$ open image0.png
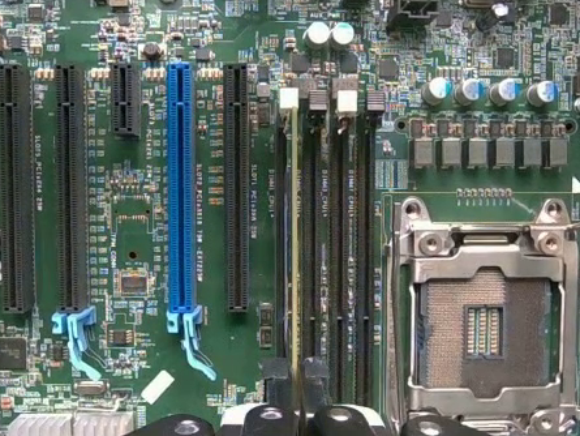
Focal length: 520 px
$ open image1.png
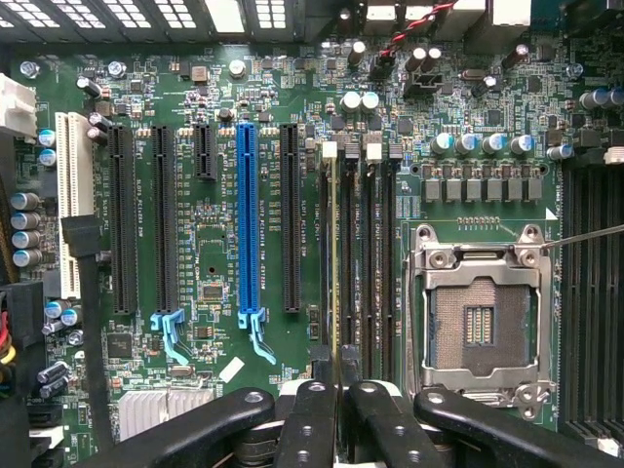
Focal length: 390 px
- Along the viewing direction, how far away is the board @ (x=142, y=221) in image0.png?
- 8 inches
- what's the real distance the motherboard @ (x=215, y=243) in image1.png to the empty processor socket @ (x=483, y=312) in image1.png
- 6 inches
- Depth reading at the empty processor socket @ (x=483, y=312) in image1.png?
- 8 inches
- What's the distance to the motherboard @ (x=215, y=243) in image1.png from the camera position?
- 8 inches
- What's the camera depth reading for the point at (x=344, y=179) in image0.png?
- 8 inches
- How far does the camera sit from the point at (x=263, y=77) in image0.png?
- 8 inches
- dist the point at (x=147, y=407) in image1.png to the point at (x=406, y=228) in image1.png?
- 6 inches
